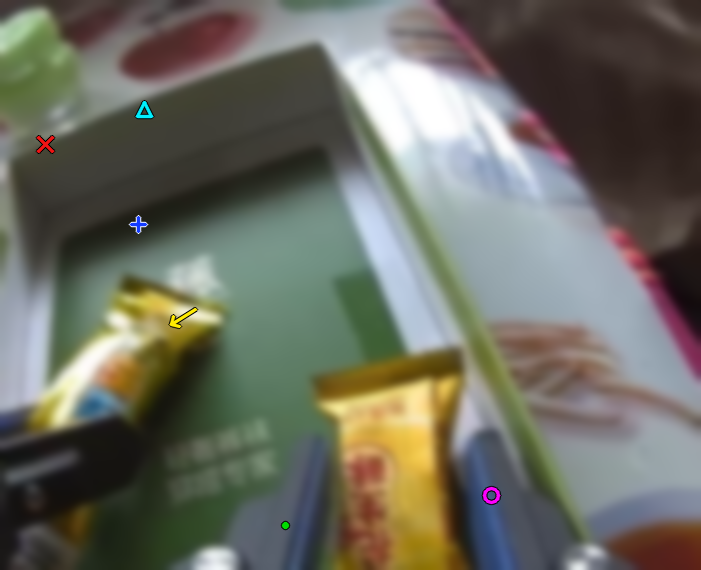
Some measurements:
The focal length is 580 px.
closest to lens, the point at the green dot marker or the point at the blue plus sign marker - the point at the green dot marker
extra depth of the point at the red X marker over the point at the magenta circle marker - 12.2 cm
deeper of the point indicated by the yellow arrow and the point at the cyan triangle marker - the point at the cyan triangle marker
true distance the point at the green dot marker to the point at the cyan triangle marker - 19.2 cm
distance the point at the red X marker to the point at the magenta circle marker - 21.9 cm
